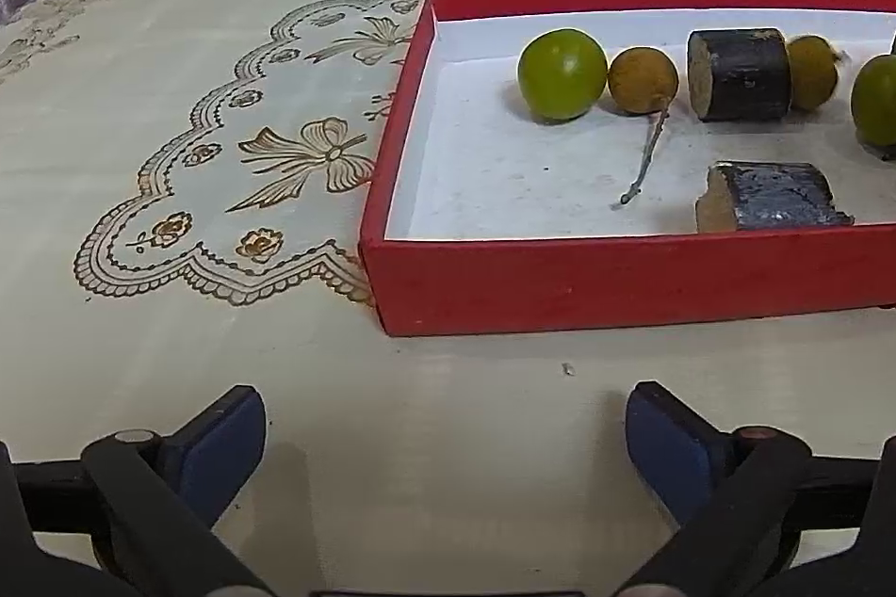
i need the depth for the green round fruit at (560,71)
It's 25.5 centimeters away.
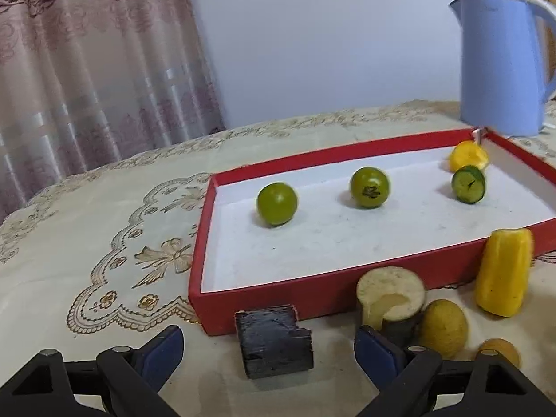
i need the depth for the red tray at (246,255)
It's 25.5 centimeters away.
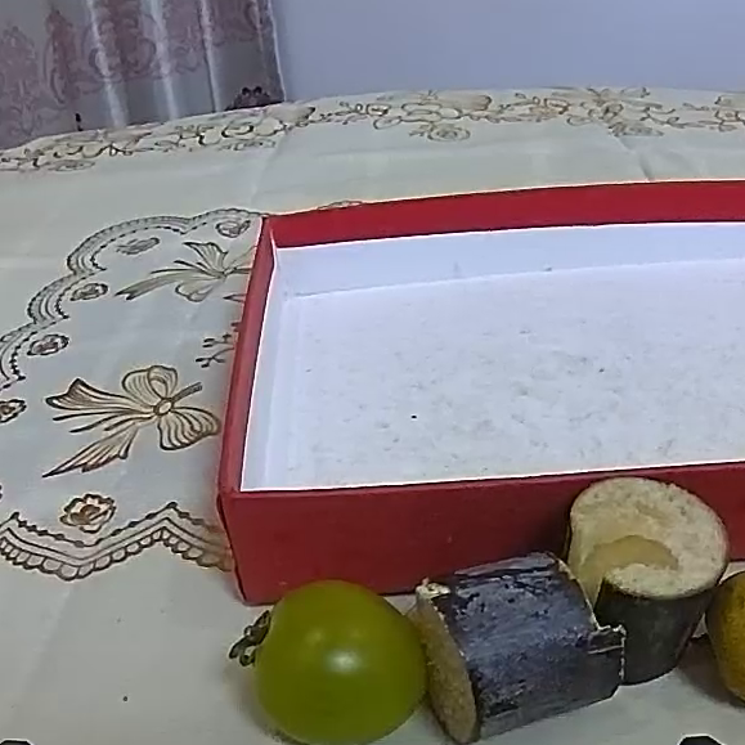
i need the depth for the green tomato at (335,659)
It's 18.8 centimeters away.
